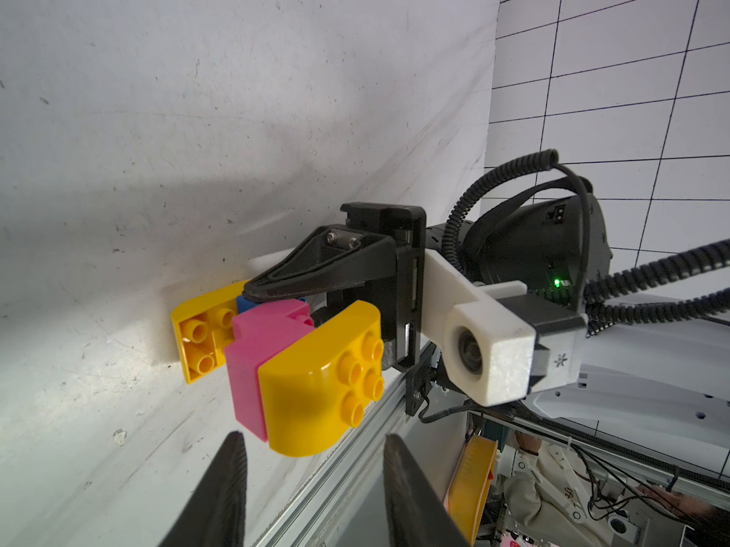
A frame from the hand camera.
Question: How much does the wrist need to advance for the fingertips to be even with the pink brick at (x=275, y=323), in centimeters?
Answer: 4.7 cm.

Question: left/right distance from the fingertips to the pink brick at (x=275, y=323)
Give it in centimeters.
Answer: Left: 1.9 cm.

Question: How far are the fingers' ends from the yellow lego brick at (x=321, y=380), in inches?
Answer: 0.7 in.

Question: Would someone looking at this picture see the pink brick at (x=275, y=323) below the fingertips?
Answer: No.

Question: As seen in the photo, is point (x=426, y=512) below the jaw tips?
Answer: Yes.

